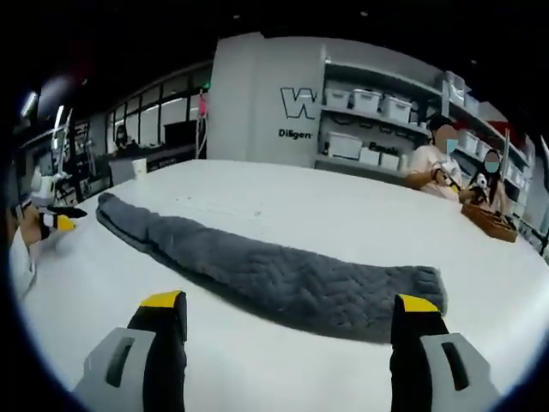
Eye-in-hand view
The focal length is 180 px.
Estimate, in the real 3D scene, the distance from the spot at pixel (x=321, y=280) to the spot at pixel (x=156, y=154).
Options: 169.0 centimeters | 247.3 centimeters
247.3 centimeters
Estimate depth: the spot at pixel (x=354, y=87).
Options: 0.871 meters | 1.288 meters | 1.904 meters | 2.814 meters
1.904 meters
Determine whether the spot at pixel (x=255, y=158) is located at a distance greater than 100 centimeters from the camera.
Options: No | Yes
Yes
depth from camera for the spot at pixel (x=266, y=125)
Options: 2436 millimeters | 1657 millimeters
2436 millimeters
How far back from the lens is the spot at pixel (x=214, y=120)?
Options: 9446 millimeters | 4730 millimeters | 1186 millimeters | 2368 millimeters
2368 millimeters
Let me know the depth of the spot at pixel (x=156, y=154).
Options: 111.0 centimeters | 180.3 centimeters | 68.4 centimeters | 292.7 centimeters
180.3 centimeters
